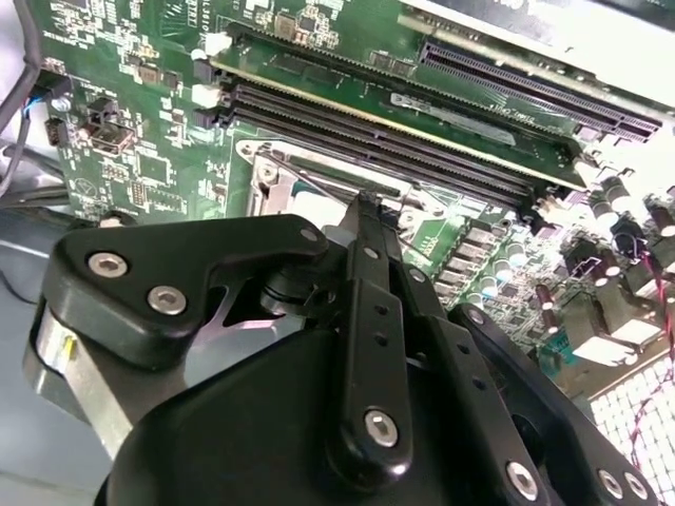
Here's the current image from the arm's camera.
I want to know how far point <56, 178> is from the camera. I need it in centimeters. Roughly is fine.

25

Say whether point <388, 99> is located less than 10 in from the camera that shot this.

Yes

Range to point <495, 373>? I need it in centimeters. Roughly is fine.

11

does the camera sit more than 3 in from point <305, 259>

Yes

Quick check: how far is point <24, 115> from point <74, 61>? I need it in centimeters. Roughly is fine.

3

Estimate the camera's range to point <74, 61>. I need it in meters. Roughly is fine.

0.18

